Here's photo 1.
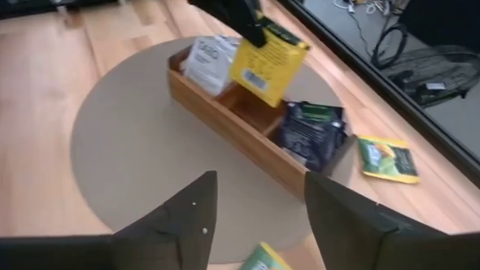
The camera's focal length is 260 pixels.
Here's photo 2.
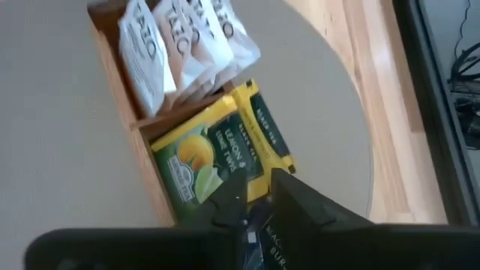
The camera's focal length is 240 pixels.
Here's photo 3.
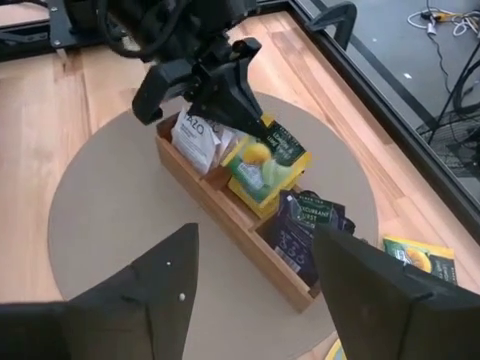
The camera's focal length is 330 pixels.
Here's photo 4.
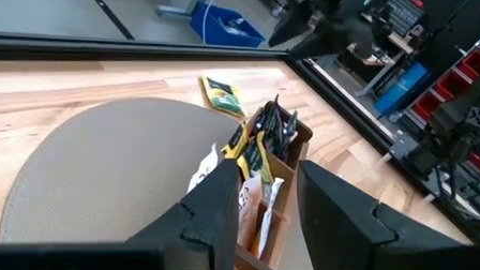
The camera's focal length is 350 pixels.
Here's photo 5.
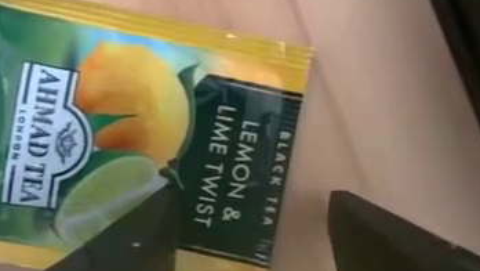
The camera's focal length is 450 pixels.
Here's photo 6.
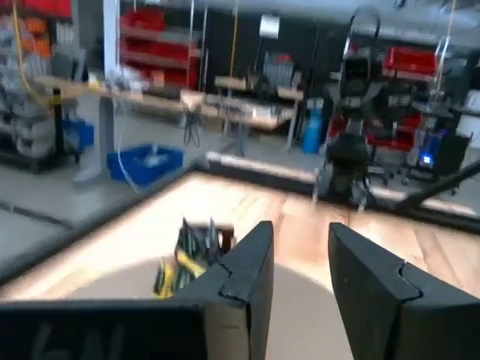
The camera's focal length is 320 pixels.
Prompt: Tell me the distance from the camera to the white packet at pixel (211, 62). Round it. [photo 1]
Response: 33 cm.

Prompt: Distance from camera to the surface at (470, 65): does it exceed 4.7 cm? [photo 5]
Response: Yep.

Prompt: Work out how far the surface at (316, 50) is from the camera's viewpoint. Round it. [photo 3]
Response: 56 cm.

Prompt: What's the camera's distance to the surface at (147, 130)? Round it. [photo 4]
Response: 37 cm.

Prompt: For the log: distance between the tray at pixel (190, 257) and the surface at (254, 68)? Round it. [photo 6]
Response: 457 cm.

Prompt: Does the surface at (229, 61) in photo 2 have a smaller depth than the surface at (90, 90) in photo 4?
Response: Yep.

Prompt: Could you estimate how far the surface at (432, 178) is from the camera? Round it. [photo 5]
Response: 12 cm.

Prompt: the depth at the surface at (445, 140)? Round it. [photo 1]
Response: 36 cm.

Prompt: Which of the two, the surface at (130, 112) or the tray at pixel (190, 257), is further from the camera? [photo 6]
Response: The surface at (130, 112).

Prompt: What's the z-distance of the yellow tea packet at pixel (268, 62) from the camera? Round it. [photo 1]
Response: 26 cm.

